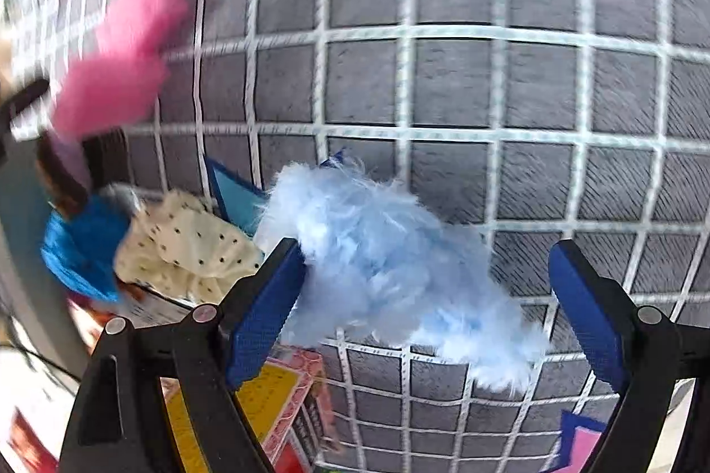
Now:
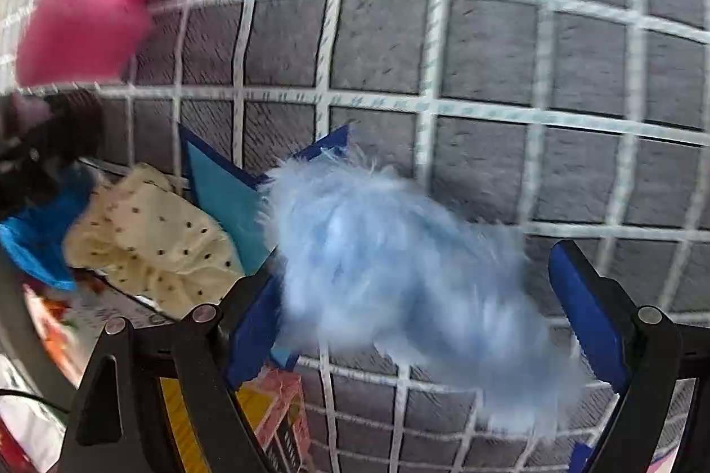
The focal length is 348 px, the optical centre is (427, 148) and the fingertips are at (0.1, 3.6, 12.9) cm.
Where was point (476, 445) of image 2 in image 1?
[474, 411]
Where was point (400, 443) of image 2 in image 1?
[409, 410]
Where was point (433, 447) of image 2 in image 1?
[437, 413]
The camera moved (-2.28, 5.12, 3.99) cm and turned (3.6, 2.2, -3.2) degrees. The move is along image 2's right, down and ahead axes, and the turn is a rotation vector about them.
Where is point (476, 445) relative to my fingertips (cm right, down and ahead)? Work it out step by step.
Match in image 1: (474, 411)
Lens distortion: too large to triangulate
Estimated depth ≈ 13.5 cm
Right of the camera ≈ 2.7 cm
Down from the camera ≈ 16.0 cm
Offset = (right, down, depth) - fingertips = (2.7, 16.0, 13.5) - (0.1, 3.6, 12.9) = (2.6, 12.4, 0.6) cm
Is that point where the fingertips would close? no
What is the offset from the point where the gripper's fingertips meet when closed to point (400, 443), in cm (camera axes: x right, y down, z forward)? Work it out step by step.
Match in image 1: (409, 410)
Lens distortion: too large to triangulate
Estimated depth ≈ 13.9 cm
Right of the camera ≈ -1.4 cm
Down from the camera ≈ 16.1 cm
Offset = (right, down, depth) - fingertips = (-1.4, 16.1, 13.9) - (0.1, 3.6, 12.9) = (-1.5, 12.5, 1.0) cm
Is that point where the fingertips would close? no
